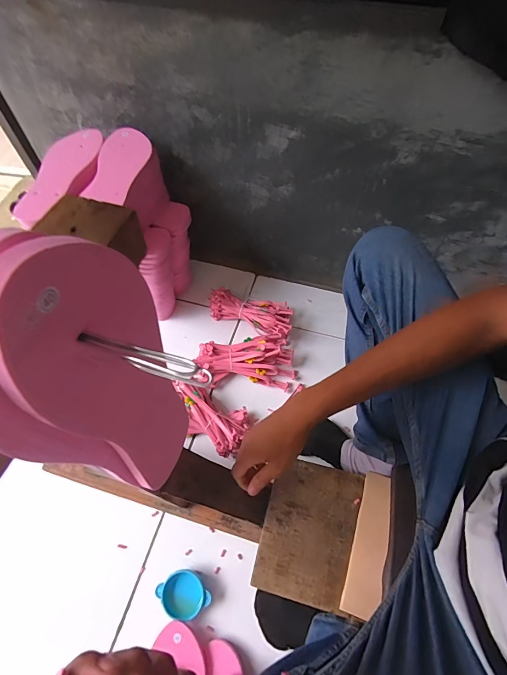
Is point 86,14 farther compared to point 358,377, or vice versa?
point 86,14

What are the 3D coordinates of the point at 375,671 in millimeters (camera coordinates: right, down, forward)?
(109, 300, 304)

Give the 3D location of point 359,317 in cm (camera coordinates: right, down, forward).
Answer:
(16.1, -3.0, 51.6)

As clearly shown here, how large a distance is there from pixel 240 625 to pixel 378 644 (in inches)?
12.95

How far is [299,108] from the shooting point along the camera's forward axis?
56.2cm

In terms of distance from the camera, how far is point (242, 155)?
659 mm

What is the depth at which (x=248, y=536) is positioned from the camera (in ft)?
1.893

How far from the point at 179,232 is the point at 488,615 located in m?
0.730

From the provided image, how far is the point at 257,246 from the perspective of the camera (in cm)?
83.8

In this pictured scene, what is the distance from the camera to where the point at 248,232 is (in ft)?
2.641

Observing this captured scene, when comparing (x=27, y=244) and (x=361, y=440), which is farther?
(x=361, y=440)

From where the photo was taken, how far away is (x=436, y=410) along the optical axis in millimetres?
439

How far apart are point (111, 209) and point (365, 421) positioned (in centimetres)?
49.8

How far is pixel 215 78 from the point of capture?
560 millimetres

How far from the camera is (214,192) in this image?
74.1 centimetres

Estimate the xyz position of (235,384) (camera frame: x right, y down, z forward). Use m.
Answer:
(-0.041, 0.104, 0.754)

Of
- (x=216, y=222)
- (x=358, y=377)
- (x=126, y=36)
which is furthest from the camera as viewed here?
(x=216, y=222)

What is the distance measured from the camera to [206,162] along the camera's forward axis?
0.691 m

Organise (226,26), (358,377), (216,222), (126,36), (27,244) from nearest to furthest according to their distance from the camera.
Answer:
(27,244) < (358,377) < (226,26) < (126,36) < (216,222)

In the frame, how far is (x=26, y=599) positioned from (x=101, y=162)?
79.5 centimetres

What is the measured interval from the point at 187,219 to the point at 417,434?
0.602 m

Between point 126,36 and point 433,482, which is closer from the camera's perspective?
point 433,482

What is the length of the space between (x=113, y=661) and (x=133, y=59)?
76.8 centimetres
